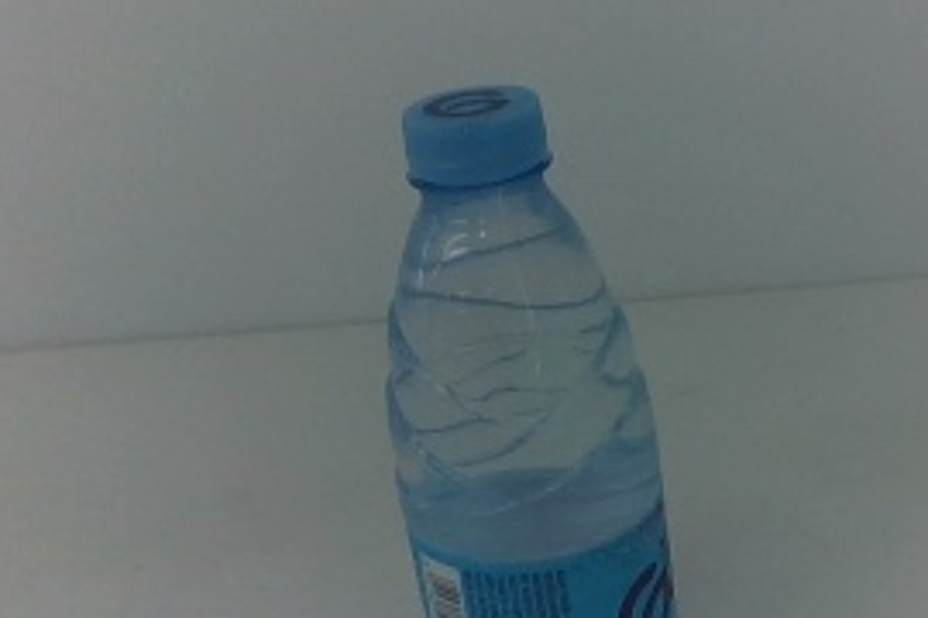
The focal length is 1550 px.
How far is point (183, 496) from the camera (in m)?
0.54
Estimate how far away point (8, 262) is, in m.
0.66
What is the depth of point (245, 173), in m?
0.64
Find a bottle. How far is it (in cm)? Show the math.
Location: (520, 424)
Endpoints: (394, 434), (646, 402)
Apparent span = sqrt((646 - 394)^2 + (434 - 402)^2) = 254 px
True span ≈ 6.1 cm
Distance = focal length * true span / apparent span = 1550 * 6.1 / 254 = 37.2 cm
